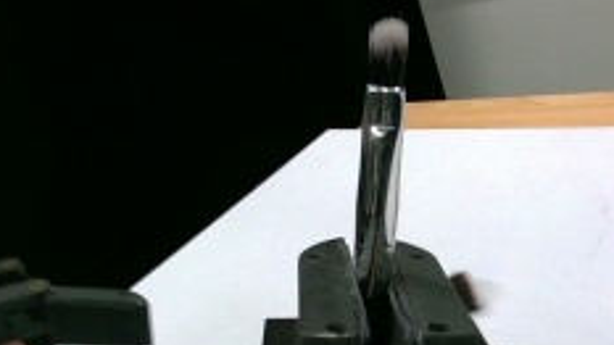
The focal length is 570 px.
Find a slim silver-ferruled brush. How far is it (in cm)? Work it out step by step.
Pixel: (386, 96)
Edges: (370, 296), (389, 20)
Size in pixels = sqrt((389 - 370)^2 + (296 - 20)^2) = 277 px
Actual size: about 4.3 cm
Distance from the camera = focal length * actual size / size in pixels = 570 * 4.3 / 277 = 8.8 cm
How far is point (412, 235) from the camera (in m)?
0.41
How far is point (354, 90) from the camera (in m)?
1.64
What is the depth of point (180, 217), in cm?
135.8
